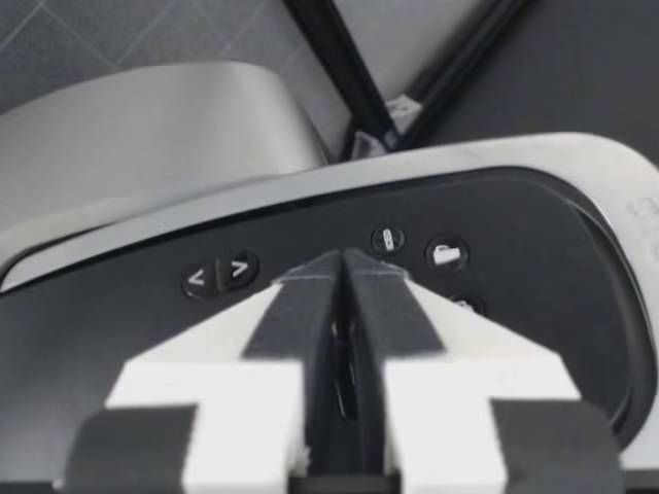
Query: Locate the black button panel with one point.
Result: (x=153, y=320)
